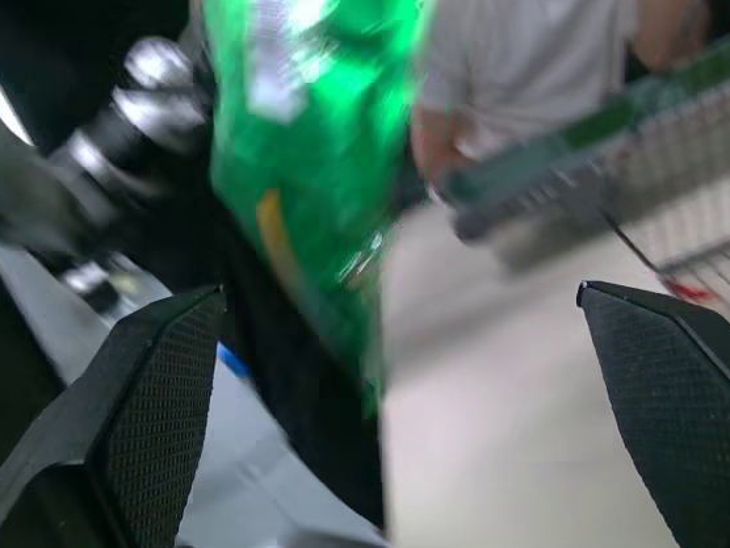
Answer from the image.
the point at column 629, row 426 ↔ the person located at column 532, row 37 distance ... 88 cm.
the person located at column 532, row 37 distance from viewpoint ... 83 cm.
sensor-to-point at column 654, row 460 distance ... 8 cm.
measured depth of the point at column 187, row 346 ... 8 cm.
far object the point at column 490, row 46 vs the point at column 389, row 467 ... The point at column 490, row 46.
